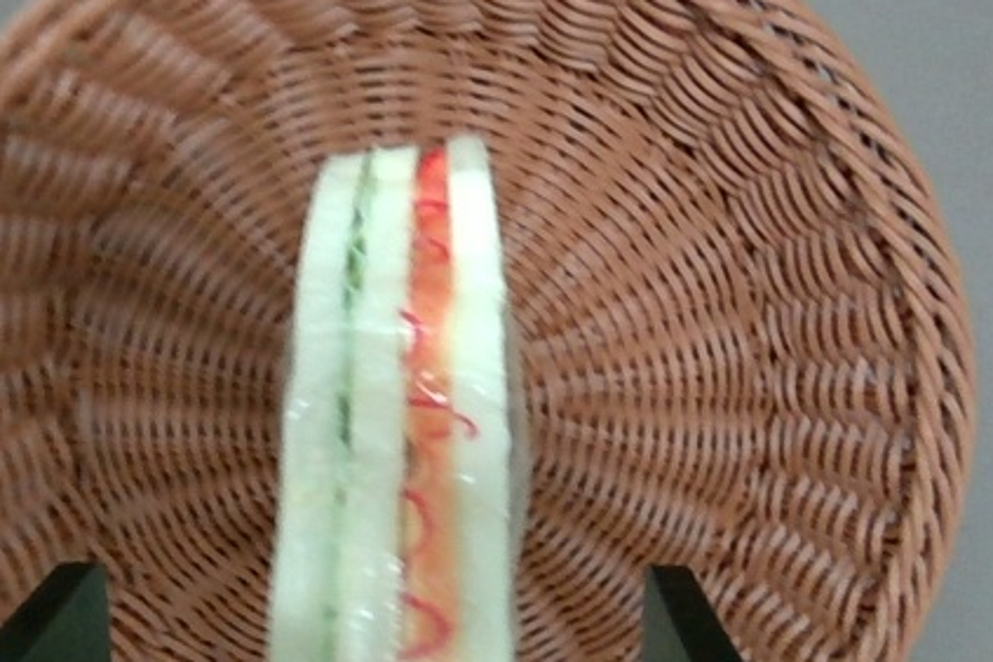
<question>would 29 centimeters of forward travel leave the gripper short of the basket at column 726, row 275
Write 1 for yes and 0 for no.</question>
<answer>0</answer>
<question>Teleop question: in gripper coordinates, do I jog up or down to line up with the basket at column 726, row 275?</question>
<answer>up</answer>
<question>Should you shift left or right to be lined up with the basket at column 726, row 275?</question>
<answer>right</answer>
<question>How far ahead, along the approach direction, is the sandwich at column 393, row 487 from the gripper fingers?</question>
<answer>0.8 inches</answer>
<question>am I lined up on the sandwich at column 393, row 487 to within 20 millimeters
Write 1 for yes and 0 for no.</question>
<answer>1</answer>
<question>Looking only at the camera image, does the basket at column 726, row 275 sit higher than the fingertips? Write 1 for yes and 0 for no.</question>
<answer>1</answer>
